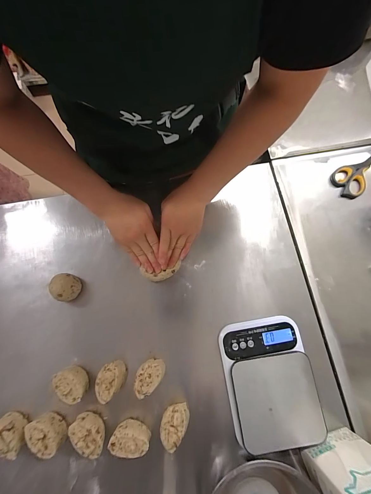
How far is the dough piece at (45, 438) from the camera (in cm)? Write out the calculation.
Edges: (45, 412), (45, 459)
Real size ≈ 7.6 cm
Size in pixels = 459 − 412 = 47 px
Focal length ≈ 240 px
Depth = focal length × real size ÷ size in pixels = 240 × 7.6 ÷ 47 = 38.8 cm
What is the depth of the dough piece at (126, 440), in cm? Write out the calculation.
Edges: (109, 438), (150, 438)
Real size ≈ 6.5 cm
Size in pixels = 150 − 109 = 41 px
Depth = focal length × real size ÷ size in pixels = 240 × 6.5 ÷ 41 = 38.0 cm
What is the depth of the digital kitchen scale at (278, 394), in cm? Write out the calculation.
Edges: (258, 319), (284, 451)
Real size ≈ 23.5 cm
Size in pixels = √((284 − 258)² + (451 − 319)²) = 135 px
Depth = focal length × real size ÷ size in pixels = 240 × 23.5 ÷ 135 = 41.8 cm
